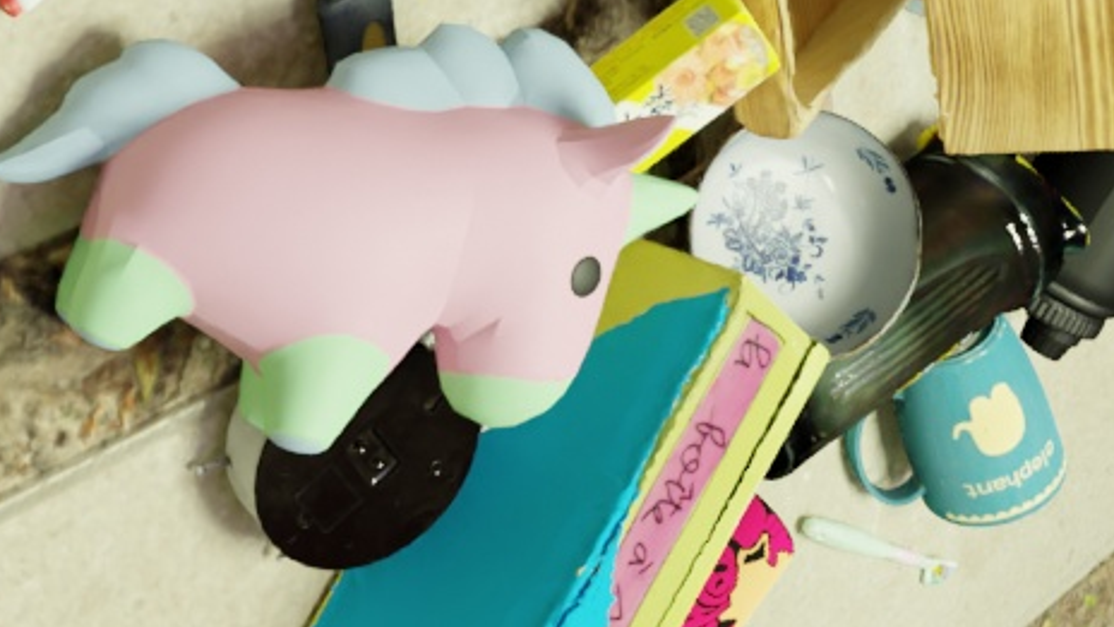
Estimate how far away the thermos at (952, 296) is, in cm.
108.1
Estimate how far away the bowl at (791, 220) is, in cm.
100.1
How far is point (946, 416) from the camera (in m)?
1.12
